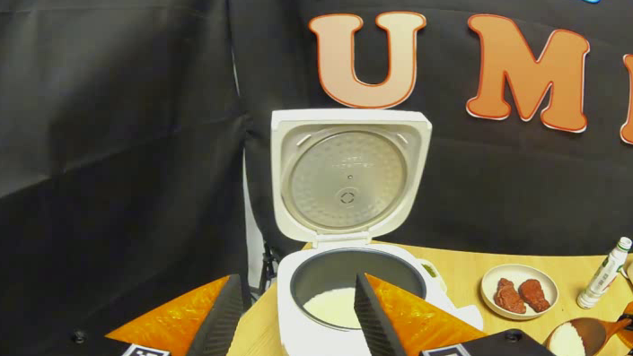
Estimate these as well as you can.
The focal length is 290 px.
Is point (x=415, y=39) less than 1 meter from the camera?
yes
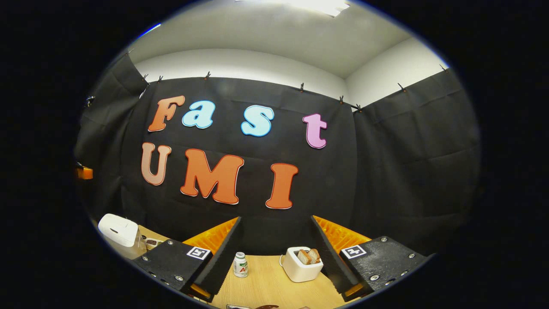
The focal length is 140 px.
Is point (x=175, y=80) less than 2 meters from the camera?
yes
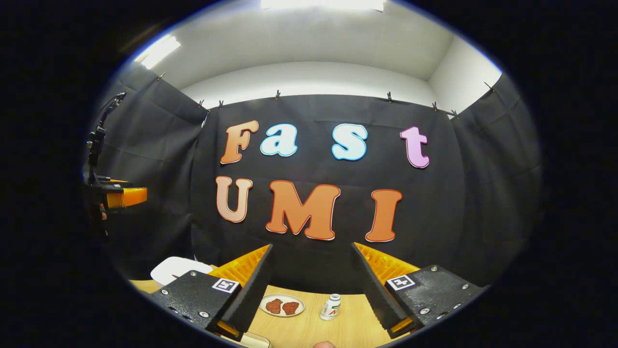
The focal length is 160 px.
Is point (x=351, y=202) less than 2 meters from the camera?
yes
